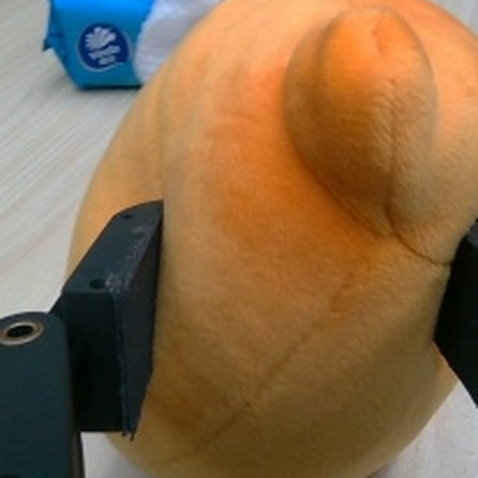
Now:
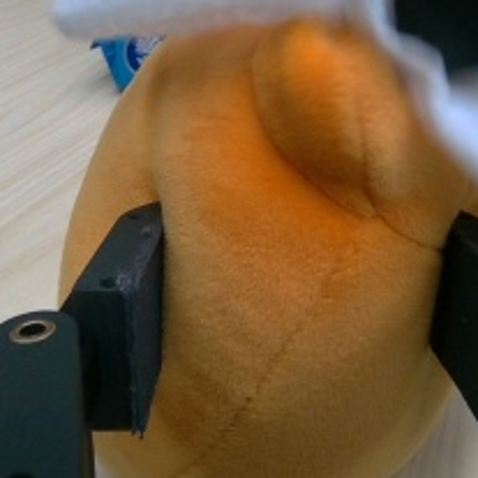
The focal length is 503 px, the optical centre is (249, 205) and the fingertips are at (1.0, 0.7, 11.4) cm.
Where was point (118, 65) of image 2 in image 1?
[73, 64]
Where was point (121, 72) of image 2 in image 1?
[78, 71]
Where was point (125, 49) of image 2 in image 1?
[77, 46]
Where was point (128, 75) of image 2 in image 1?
[86, 72]
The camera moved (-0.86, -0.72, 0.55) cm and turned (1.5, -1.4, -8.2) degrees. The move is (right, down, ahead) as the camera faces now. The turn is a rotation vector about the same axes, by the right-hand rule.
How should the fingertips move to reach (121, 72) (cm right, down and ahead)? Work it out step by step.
Match in image 1: (78, 71)
Lens distortion: small
Corrected for the turn = (78, 71) rotated by (-1.5, 1.4, 8.2) degrees = (112, 64)
Parallax in x = 112 - 121 = -9 px, too small to triangulate
Estimated depth ≈ 31.8 cm
Right of the camera = (x - centre x) * depth / focal length = (121 - 249) * 31.8 / 503 = -8.1 cm
Down from the camera = (y - centre y) * depth / focal length = (72 - 205) * 31.8 / 503 = -8.4 cm
From the fingertips = (right, down, depth) - fingertips = (-8.1, -8.4, 31.8) - (1.0, 0.7, 11.4) = (-9.1, -9.1, 20.4) cm
Between the fingers? no
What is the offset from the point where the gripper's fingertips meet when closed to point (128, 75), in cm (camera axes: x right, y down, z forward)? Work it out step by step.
Match in image 1: (86, 72)
Lens distortion: small
Corrected for the turn = (86, 72) rotated by (-1.5, 1.4, 8.2) degrees = (120, 66)
Parallax in y = 66 - 75 = -9 px, too small to triangulate
Estimated depth ≈ 31.6 cm
Right of the camera ≈ -7.7 cm
Down from the camera ≈ -8.3 cm
From the fingertips = (right, down, depth) - fingertips = (-7.7, -8.3, 31.6) - (1.0, 0.7, 11.4) = (-8.7, -9.0, 20.2) cm
Between the fingers? no
